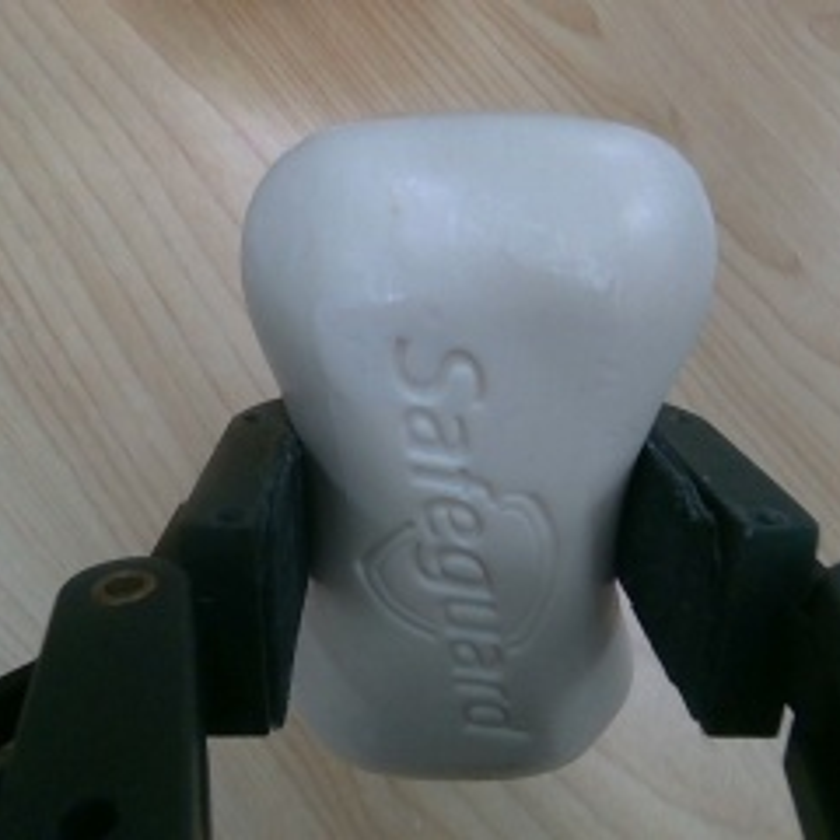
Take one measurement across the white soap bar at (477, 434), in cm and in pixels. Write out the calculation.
Actual size ~ 7.9 cm
Edges: (477, 117), (477, 775)
Size in the image = 775 - 117 = 658 px
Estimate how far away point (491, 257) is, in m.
0.072
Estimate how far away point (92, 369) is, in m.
0.182
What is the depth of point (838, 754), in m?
0.065
